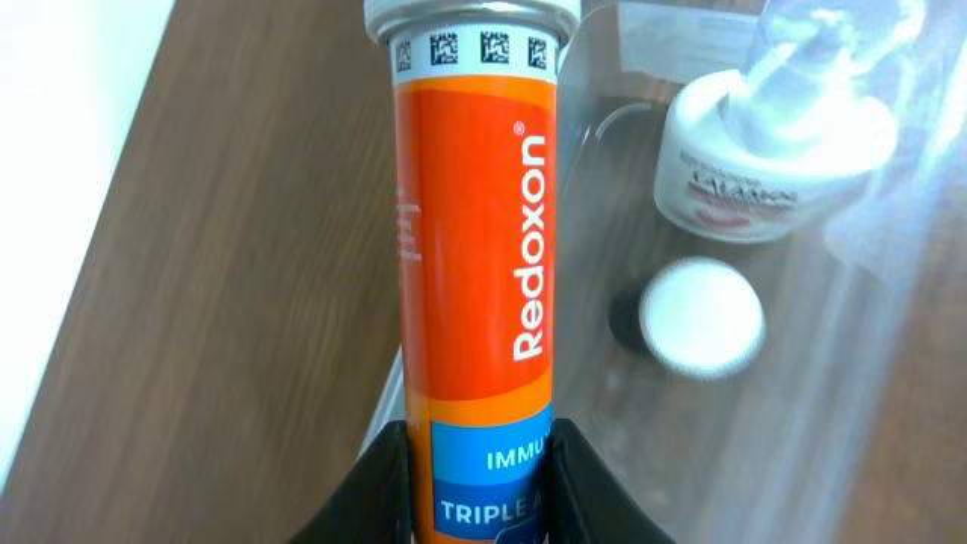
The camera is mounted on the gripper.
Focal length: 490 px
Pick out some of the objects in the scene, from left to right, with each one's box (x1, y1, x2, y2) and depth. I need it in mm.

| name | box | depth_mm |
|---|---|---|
| clear plastic container | [555, 3, 967, 544] | 217 |
| white bottle with pump | [654, 9, 910, 243] | 156 |

